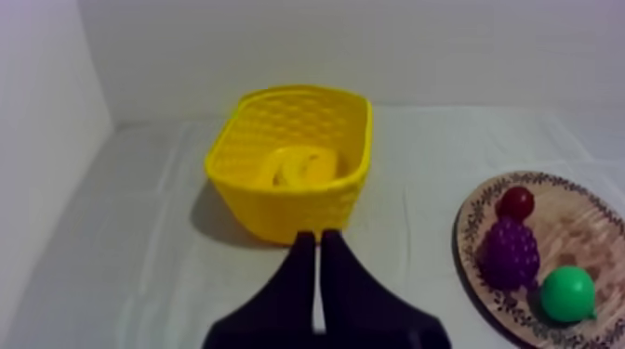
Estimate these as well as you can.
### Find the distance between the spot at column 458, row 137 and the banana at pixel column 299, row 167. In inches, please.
Looks like 11.7 inches.

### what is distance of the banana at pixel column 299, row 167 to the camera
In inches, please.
The banana at pixel column 299, row 167 sits about 21.9 inches away.

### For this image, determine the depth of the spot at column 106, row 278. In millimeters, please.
413 millimeters or so.

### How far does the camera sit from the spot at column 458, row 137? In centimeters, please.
61.4 centimeters.

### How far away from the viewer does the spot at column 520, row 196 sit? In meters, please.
It's about 0.433 meters away.

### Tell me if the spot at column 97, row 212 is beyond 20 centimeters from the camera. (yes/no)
Yes

